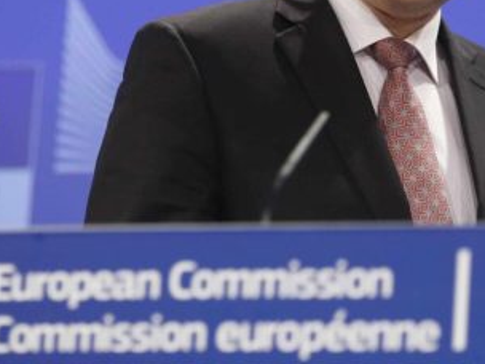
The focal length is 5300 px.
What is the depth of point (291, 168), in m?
4.569
